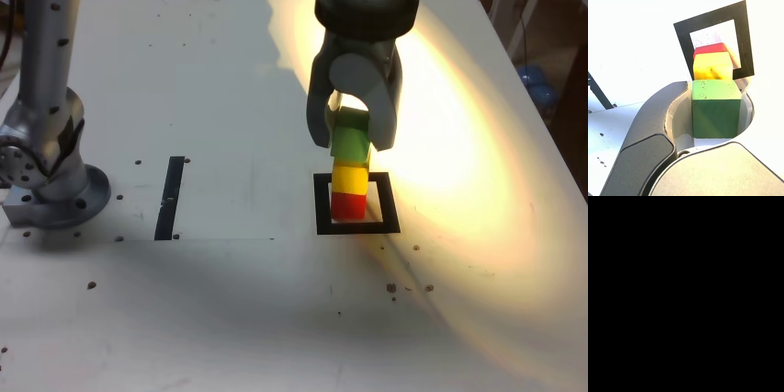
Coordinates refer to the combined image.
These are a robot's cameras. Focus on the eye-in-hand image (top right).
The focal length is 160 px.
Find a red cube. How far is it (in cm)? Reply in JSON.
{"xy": [708, 49], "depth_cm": 21.3}
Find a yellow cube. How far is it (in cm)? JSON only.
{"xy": [712, 67], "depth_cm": 16.1}
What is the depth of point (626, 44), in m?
0.24
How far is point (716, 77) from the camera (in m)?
0.17
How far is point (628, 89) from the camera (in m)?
0.29
